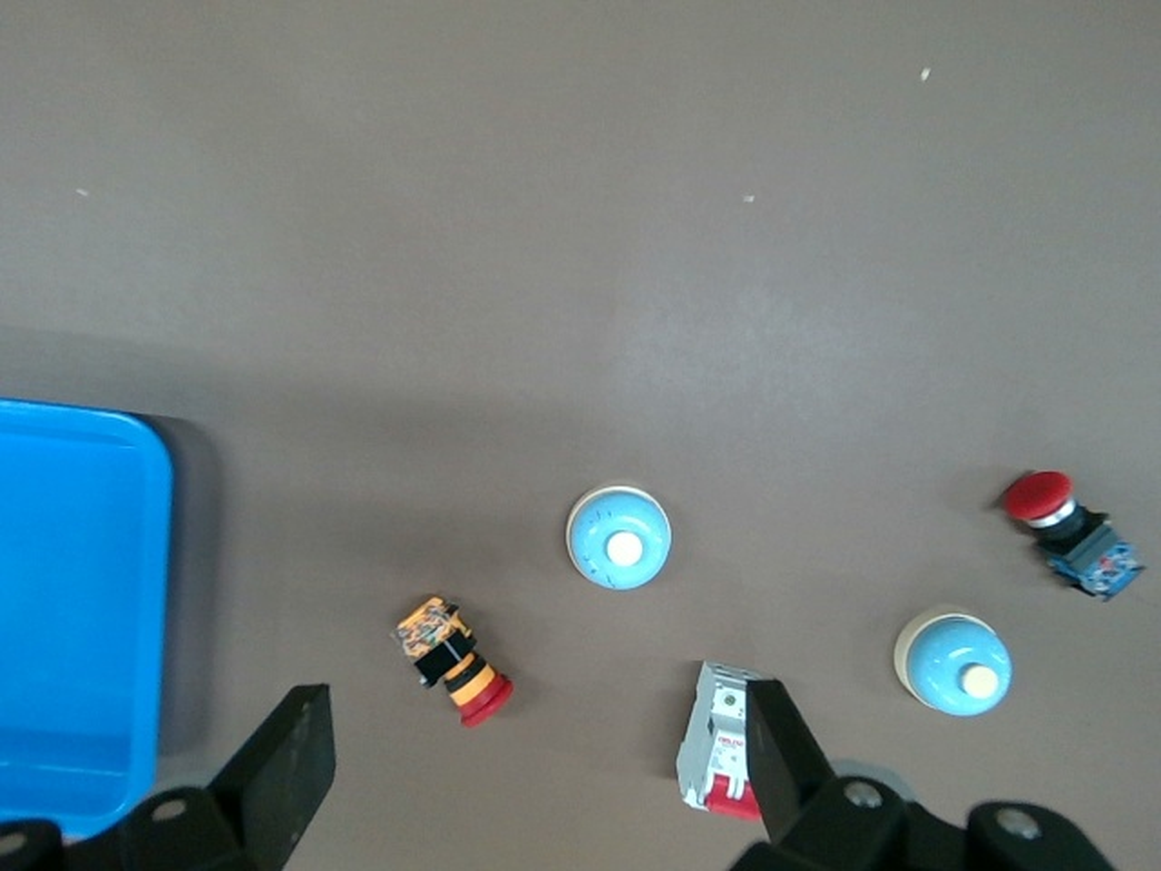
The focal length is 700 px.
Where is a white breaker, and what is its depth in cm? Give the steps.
Pixel: (712, 757)
Edge pixels: (718, 811), (719, 664)
Span in the image = sqrt((719 - 718)**2 + (811 - 664)**2) = 147 px
Real span ~ 8.1 cm
Distance from the camera = focal length * real span / span in the image = 700 * 8.1 / 147 = 38.6 cm
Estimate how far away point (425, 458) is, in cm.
43.7
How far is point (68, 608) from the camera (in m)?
0.441
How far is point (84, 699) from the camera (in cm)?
44.7
